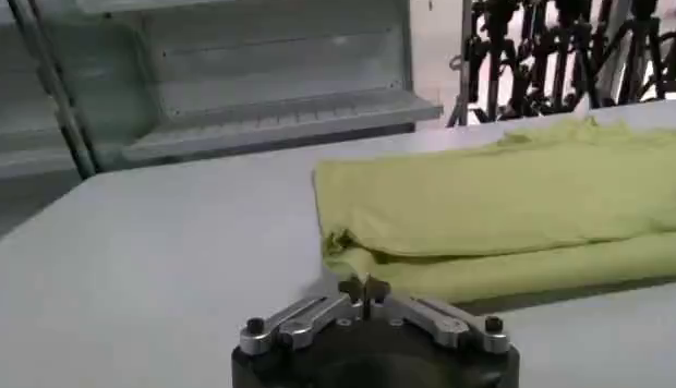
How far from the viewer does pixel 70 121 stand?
840mm

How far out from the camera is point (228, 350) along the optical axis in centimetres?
21.7

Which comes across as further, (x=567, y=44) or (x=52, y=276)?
(x=567, y=44)

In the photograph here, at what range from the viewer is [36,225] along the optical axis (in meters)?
0.42

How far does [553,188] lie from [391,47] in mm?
1089

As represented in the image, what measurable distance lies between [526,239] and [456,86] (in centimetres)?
125.9

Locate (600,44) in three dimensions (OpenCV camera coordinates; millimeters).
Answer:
(983, -562, 1337)

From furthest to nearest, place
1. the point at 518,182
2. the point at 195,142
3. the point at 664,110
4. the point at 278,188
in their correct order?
the point at 195,142 > the point at 664,110 > the point at 278,188 > the point at 518,182

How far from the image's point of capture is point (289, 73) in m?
1.31

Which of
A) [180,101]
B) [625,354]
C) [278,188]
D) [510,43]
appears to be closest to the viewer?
[625,354]

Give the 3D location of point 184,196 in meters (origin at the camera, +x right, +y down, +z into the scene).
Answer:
(-0.192, 0.004, 0.452)

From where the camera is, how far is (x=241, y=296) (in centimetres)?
26.2

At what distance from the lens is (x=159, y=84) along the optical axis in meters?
1.26

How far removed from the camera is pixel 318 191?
40.5 centimetres

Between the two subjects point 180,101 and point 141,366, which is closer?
point 141,366

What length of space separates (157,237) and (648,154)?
562 mm

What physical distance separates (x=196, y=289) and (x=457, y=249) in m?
0.20

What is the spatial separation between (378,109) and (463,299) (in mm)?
909

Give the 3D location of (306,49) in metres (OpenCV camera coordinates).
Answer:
(-0.110, -0.513, 1.283)

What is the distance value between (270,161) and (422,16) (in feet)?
3.45

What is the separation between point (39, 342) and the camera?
240mm

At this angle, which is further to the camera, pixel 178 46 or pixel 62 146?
pixel 178 46

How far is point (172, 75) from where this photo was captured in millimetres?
1258
